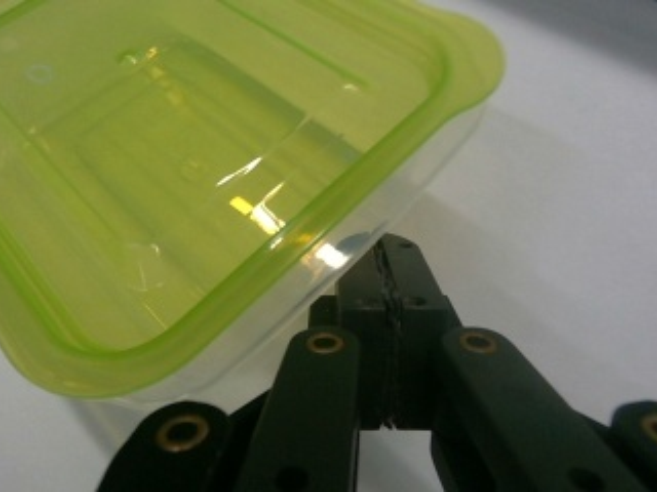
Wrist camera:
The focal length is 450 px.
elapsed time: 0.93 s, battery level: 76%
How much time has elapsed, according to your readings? The elapsed time is 0.93 s.
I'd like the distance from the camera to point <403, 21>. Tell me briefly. Roughly 17.9cm from the viewpoint.
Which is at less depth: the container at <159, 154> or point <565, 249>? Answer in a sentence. The closer one is point <565, 249>.
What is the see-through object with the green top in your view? It is a clear plastic container with a green lid.
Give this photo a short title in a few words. Gripper beside a lidded plastic container
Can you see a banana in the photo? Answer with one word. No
